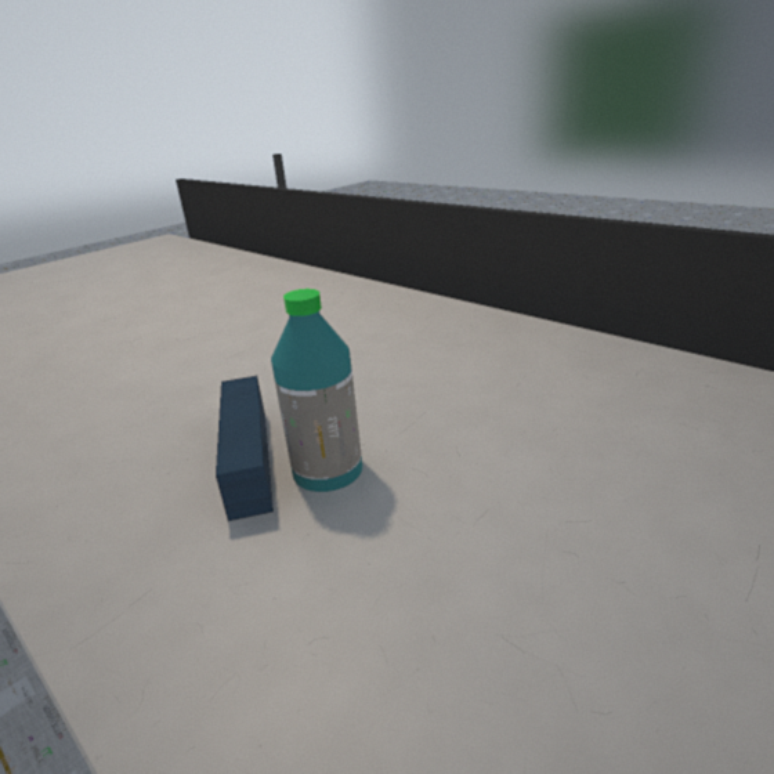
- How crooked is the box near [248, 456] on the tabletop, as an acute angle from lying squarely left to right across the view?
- 77°
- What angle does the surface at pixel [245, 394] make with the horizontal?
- 0°
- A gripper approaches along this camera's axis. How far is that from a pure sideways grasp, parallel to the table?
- 28°
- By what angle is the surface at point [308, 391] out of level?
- 90°
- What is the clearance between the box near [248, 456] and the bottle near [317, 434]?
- 0.8 in
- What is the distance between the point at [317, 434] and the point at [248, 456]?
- 2.5 in
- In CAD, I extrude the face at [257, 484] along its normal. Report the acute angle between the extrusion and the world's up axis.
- 90°
